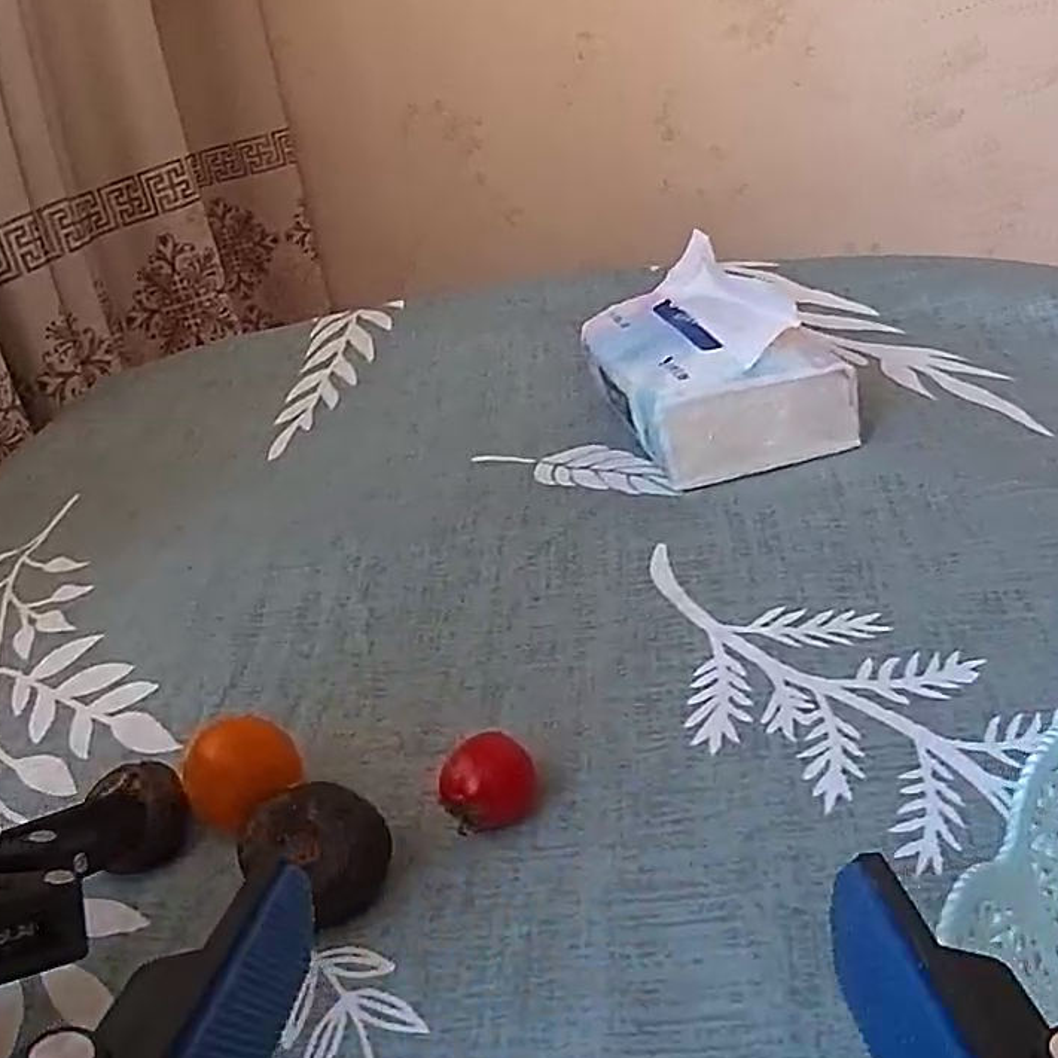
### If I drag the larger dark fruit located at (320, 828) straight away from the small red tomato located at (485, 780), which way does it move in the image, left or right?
Left.

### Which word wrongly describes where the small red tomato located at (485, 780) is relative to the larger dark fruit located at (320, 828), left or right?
Left.

